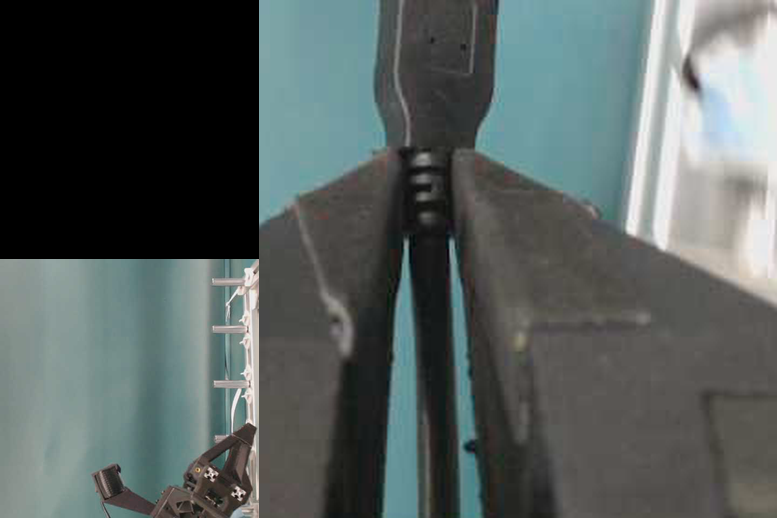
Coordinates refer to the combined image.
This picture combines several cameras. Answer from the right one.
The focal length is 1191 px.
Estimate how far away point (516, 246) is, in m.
0.105
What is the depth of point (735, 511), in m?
0.065
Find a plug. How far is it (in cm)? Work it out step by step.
Position in the image: (435, 50)
Edge pixels: (381, 22), (496, 31)
Size in the image = √((496 - 381)² + (31 - 22)²) = 115 px
True size ≈ 1.6 cm
Depth = focal length · true size / size in the image = 1191 · 1.6 / 115 = 16.6 cm
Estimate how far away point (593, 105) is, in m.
0.229
